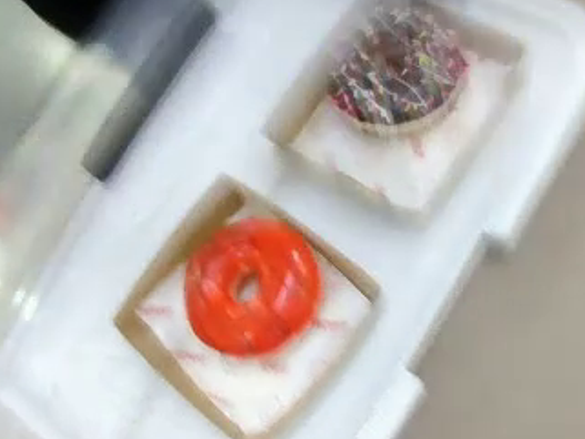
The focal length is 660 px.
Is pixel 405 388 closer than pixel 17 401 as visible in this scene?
Yes

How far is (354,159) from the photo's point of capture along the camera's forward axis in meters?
0.443

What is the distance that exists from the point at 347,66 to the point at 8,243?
0.255m

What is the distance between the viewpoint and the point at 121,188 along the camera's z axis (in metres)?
0.513

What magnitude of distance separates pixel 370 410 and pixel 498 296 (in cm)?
10.8

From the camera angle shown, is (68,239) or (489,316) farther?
(489,316)

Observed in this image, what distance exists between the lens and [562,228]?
0.399 m

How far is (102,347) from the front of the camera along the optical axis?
1.531 ft

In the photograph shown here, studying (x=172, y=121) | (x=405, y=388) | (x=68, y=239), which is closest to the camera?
(x=68, y=239)

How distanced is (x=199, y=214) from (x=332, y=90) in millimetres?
124

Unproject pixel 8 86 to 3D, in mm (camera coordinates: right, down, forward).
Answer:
(-941, -451, 2019)

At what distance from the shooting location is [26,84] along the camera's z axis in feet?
6.522

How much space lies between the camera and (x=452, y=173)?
419 mm

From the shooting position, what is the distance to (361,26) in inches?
18.17

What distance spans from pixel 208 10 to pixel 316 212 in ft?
0.620

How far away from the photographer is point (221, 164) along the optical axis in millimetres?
488

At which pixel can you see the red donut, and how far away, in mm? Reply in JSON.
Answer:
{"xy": [248, 286], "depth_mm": 430}

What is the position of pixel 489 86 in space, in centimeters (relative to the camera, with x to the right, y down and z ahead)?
(13.1, -9.3, 42.9)
